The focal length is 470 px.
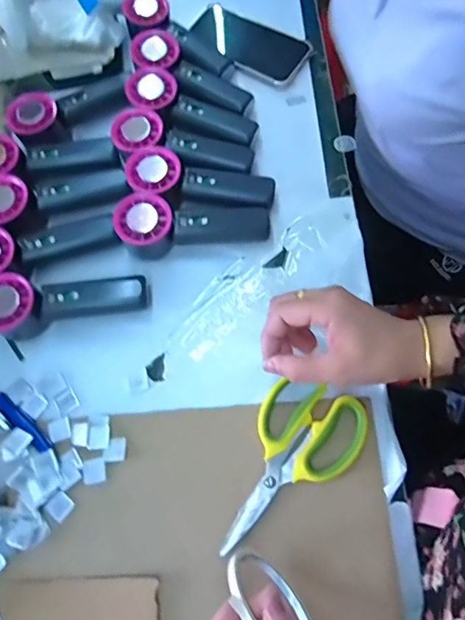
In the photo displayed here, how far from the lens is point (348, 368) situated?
0.367 m

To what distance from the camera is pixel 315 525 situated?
16.58 inches

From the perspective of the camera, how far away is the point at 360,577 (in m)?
0.408

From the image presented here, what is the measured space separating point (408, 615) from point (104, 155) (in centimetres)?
53.2

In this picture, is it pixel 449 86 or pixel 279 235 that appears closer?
pixel 449 86

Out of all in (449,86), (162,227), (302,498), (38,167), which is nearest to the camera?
(449,86)

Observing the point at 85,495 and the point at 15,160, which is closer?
the point at 85,495

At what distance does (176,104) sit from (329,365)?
1.155ft

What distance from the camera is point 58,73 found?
57.2cm

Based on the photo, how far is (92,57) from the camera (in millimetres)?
567

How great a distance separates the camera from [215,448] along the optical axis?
0.462m

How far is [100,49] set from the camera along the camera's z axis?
1.833 feet

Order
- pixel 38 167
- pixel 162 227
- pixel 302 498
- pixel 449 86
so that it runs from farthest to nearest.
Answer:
1. pixel 38 167
2. pixel 162 227
3. pixel 302 498
4. pixel 449 86

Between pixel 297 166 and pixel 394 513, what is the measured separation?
37.0 cm

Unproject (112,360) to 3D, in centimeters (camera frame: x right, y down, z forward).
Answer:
(-11.9, 4.9, 48.1)

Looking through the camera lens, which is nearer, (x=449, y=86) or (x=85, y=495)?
(x=449, y=86)

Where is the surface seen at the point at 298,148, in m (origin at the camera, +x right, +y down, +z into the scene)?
(0.079, -0.192, 0.538)

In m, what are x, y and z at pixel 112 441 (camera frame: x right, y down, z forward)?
(-0.111, 0.122, 0.457)

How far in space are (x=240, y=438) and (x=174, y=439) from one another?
0.205 feet

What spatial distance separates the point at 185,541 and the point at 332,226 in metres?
0.338

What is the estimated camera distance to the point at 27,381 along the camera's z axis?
485mm

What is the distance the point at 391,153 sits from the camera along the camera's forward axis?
531mm

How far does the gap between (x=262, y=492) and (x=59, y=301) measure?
0.262 meters
